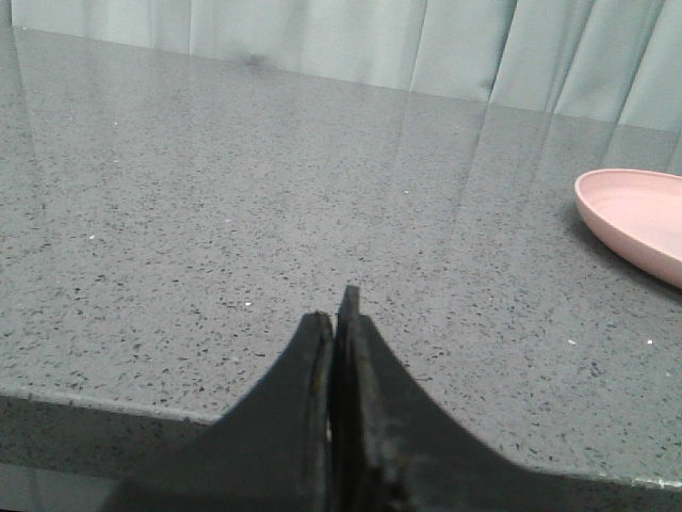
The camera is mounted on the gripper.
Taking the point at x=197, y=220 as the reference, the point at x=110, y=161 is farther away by 6.0 centimeters.
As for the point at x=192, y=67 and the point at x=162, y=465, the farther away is the point at x=192, y=67.
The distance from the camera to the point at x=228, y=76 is 67.8 centimeters.
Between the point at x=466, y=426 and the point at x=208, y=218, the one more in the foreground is the point at x=466, y=426.
